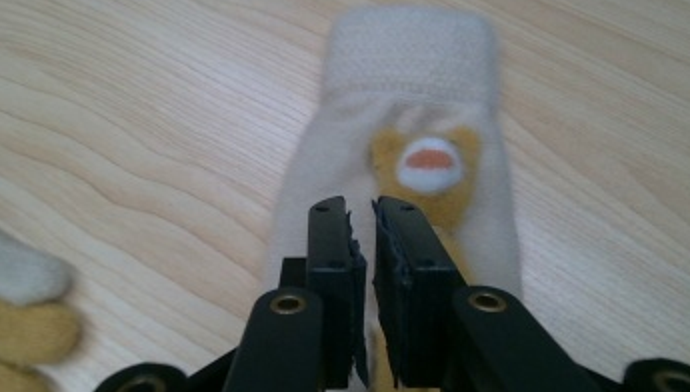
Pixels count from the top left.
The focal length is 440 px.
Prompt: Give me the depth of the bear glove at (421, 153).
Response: 173 millimetres

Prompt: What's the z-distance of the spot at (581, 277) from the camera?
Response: 170 millimetres

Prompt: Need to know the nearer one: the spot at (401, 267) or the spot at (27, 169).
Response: The spot at (401, 267)

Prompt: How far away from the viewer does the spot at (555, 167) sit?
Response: 187 millimetres

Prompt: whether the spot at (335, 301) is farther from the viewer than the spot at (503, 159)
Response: Nope

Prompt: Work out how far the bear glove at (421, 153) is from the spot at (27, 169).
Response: 167 millimetres

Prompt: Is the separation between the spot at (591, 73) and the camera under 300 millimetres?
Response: Yep

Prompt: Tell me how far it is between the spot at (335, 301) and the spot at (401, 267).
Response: 14 millimetres

